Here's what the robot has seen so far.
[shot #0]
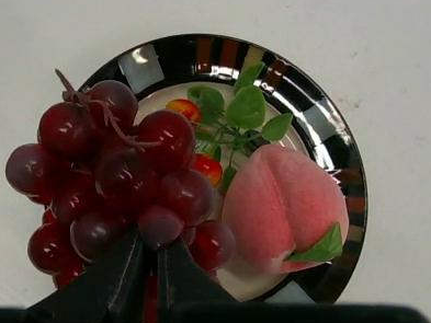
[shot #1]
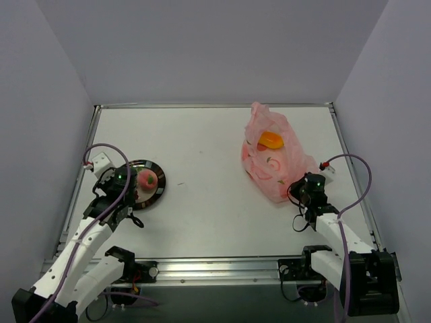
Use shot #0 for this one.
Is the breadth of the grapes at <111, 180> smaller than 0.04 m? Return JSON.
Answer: {"estimate": true}
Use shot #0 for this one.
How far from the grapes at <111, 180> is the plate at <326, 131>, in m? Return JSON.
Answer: {"estimate_m": 0.229}
